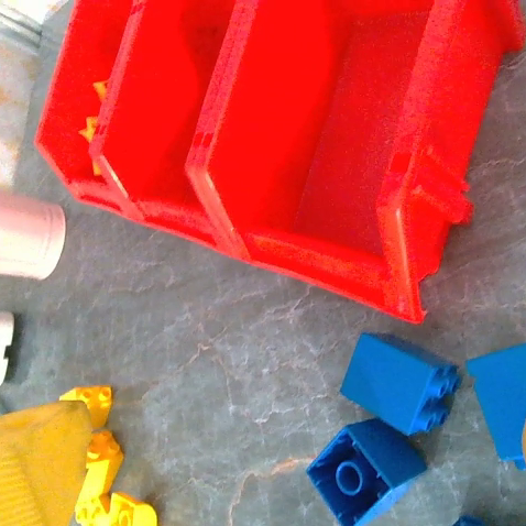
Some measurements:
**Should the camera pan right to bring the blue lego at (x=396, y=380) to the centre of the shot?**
yes

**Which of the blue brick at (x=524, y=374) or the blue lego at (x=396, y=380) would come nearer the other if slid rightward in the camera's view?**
the blue lego

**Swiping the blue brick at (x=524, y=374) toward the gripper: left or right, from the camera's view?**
left

